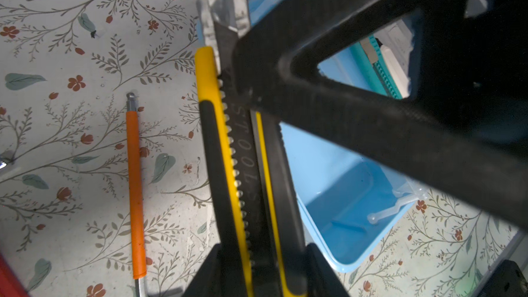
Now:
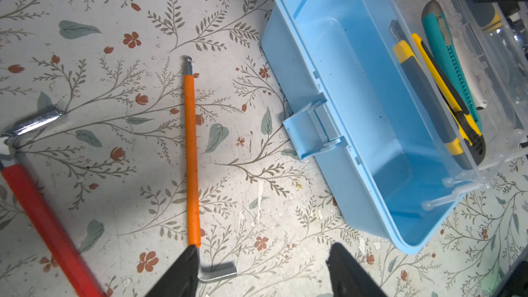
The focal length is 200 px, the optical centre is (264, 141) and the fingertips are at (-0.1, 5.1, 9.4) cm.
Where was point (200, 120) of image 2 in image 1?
[145, 152]
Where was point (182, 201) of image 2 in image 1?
[128, 233]
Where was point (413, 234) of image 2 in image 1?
[353, 250]
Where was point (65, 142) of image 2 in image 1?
[12, 188]
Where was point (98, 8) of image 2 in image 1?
[43, 57]
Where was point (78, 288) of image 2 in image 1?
out of view
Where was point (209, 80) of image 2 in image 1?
[155, 111]
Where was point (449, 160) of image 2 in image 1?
[389, 174]
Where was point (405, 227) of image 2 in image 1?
[348, 243]
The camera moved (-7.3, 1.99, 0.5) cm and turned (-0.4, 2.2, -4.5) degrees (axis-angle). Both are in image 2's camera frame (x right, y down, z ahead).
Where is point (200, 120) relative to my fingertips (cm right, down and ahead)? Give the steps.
Match in image 1: (145, 152)
Lens distortion: small
Without the rotation = (145, 152) rotated by (0.4, -2.2, 4.5) degrees = (134, 141)
Disparity in x = 134 - 200 = -66 px
Pixels from centre = 134 - 264 = -130 px
Depth = (focal length × move right - pixels from centre × move ahead) / disparity = (200 × (-7.3) - (-130) × 0.5) / (-66) = (-1460 - (-65)) / (-66) = -1395 / (-66) = 21.1 cm
Right of the camera = (x - centre x) × depth / focal length = (200 - 264) × 21.1 / 200 = -6.8 cm
Down from the camera = (y - centre y) × depth / focal length = (120 - 141) × 21.1 / 200 = -2.2 cm
From the fingertips = (right, down, depth) - fingertips = (-6.8, -2.2, 21.1) - (-0.1, 5.1, 9.4) = (-6.7, -7.3, 11.7) cm
Between the fingers? no
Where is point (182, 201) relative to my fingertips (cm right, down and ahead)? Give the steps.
Match in image 1: (128, 233)
Lens distortion: small
Without the rotation = (128, 233) rotated by (0.4, -2.2, 4.5) degrees = (110, 222)
Disparity in x = 110 - 182 = -72 px
Pixels from centre = 110 - 264 = -154 px
Depth = (focal length × move right - pixels from centre × move ahead) / disparity = (200 × (-7.3) - (-154) × 0.5) / (-72) = (-1460 - (-77)) / (-72) = -1383 / (-72) = 19.2 cm
Right of the camera ≈ -7.9 cm
Down from the camera ≈ 5.4 cm
From the fingertips = (right, down, depth) - fingertips = (-7.9, 5.4, 19.2) - (-0.1, 5.1, 9.4) = (-7.8, 0.3, 9.8) cm
Between the fingers? no
